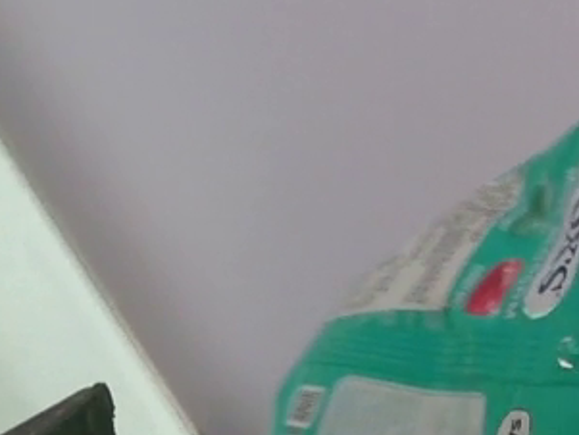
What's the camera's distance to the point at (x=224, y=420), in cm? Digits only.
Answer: 83.3
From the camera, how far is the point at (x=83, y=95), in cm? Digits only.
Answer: 78.6
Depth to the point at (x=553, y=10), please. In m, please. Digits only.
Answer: 0.646
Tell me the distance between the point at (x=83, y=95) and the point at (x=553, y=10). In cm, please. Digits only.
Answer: 45.4
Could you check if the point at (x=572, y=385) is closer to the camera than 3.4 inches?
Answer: no
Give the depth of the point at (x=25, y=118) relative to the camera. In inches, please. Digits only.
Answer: 31.9
